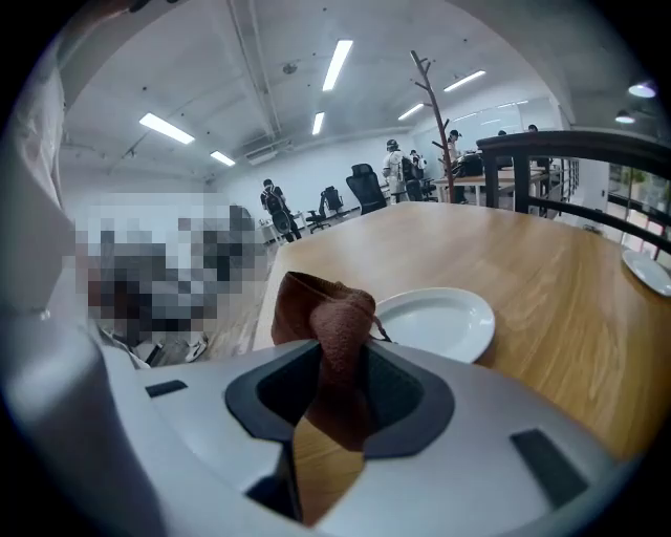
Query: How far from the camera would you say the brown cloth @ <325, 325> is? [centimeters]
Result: 10 centimeters
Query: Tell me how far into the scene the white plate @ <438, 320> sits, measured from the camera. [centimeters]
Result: 17 centimeters
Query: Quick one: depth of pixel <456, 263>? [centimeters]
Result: 26 centimeters
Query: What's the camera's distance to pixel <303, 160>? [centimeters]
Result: 438 centimeters
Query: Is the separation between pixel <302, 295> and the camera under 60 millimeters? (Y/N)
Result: N
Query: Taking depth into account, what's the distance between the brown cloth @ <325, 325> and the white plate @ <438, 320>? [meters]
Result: 0.15 meters
